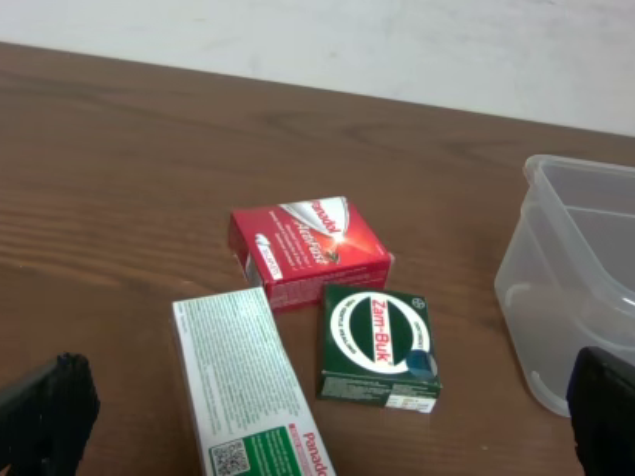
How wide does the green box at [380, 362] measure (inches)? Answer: It's about 2.3in across.
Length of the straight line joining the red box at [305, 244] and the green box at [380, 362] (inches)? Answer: Estimated: 3.8in.
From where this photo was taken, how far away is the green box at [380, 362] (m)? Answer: 0.264m, roughly.
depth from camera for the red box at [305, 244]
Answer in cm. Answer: Its depth is about 32.9cm.
